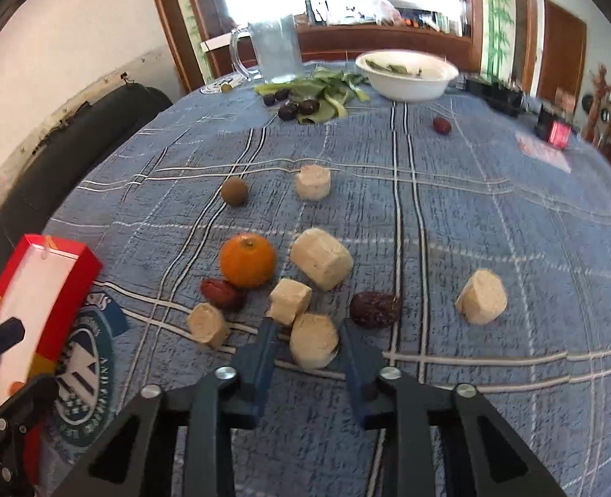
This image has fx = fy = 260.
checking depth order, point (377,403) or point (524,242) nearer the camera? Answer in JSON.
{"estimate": "point (377,403)"}

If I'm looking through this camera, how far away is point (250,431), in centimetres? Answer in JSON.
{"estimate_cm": 9.8}

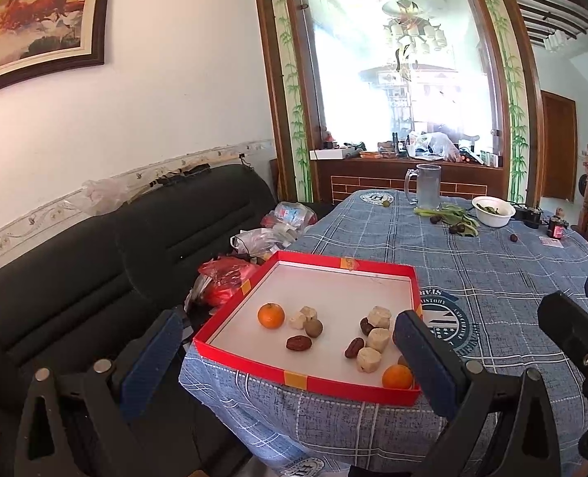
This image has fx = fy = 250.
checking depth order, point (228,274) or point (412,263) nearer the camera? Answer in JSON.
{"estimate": "point (412,263)"}

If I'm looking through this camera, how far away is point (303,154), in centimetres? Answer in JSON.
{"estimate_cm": 173.0}

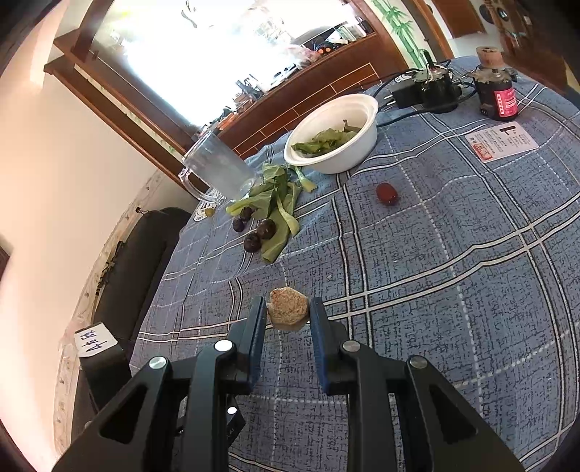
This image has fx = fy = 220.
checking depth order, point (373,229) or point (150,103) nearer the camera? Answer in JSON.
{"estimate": "point (373,229)"}

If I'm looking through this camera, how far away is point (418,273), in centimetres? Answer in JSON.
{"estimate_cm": 14.7}

